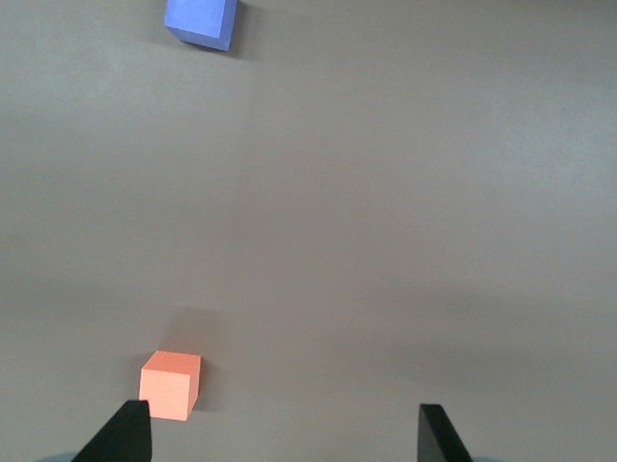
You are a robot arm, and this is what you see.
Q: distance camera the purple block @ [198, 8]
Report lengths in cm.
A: It's roughly 49.1 centimetres from the lens.
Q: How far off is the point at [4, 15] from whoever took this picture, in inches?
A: Close to 21.4 inches.
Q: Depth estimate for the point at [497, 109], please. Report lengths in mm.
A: Looks like 565 millimetres.
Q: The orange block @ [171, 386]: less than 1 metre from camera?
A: Yes
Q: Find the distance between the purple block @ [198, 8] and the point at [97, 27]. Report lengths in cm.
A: ~14.3 centimetres
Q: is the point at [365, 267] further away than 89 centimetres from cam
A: No
